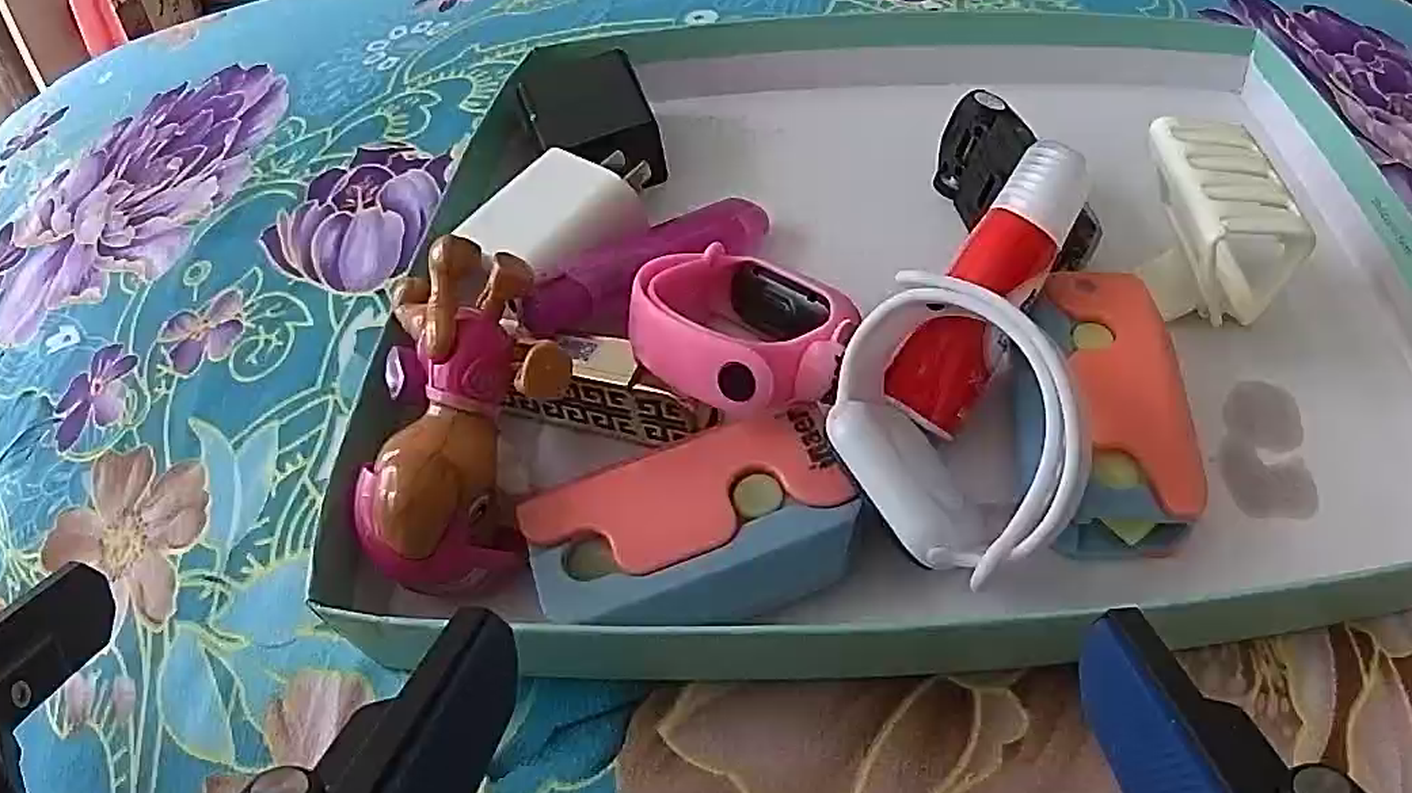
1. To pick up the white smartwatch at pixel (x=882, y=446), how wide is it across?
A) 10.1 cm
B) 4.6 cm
B
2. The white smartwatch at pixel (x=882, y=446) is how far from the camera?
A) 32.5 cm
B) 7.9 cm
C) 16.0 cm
C
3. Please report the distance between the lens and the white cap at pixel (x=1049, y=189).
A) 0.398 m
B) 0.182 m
B
